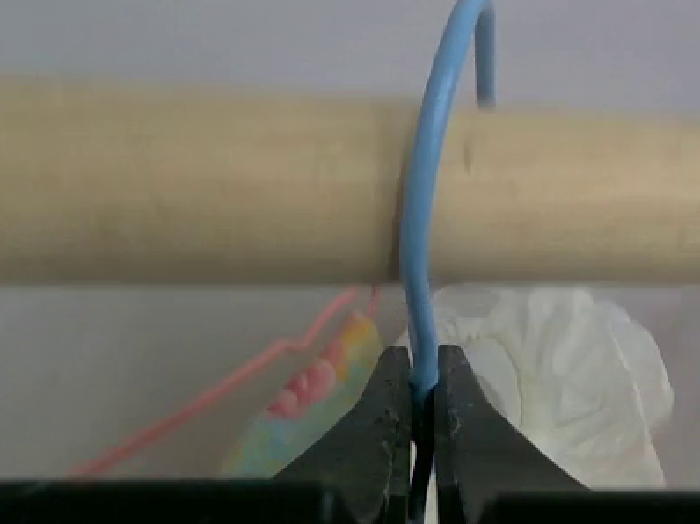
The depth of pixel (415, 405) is 11 centimeters.
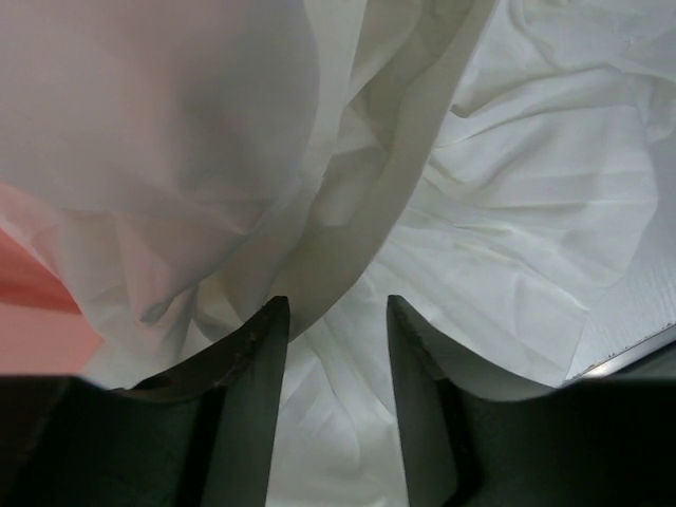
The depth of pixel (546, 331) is 18 centimeters.
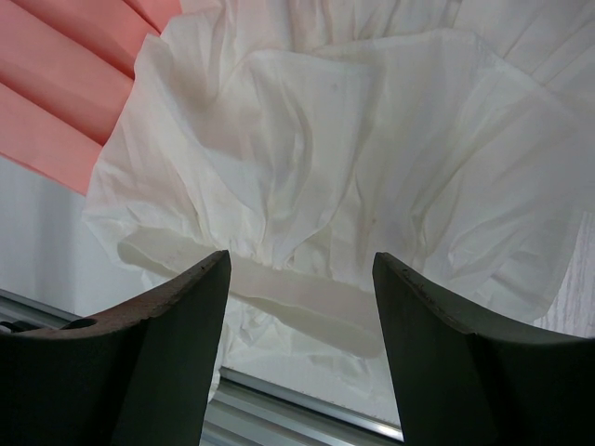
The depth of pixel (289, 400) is 37 centimeters.
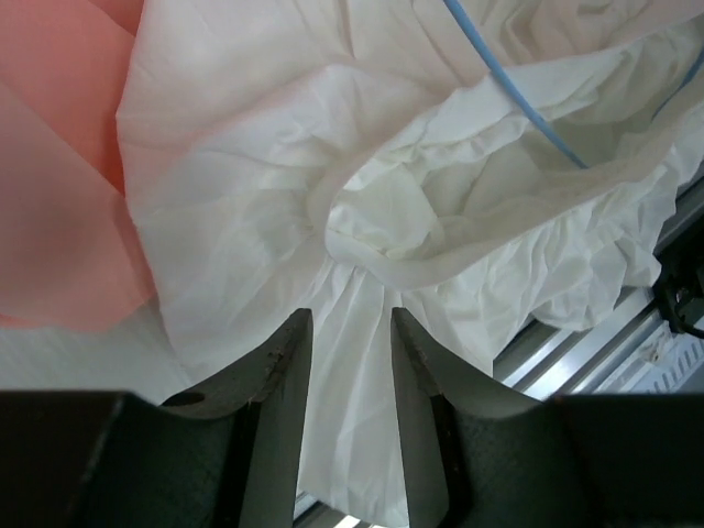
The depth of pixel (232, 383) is 8 centimeters.
